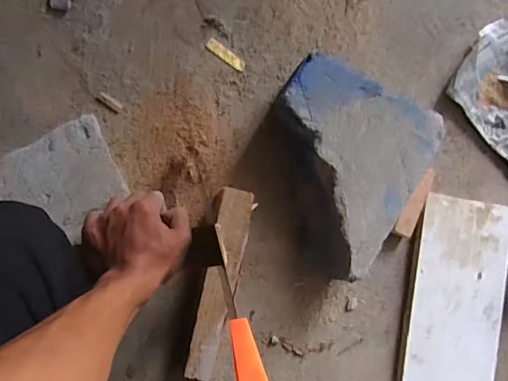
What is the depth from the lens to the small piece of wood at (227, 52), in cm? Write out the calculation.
Edge pixels: (206, 41), (244, 70)
Real size across the line of sight: about 6.3 cm
Size in the image = sqrt((244 - 206)^2 + (70 - 41)^2) = 48 px
Focal length: about 460 px
Distance = focal length * real size / size in the image = 460 * 6.3 / 48 = 60.4 cm
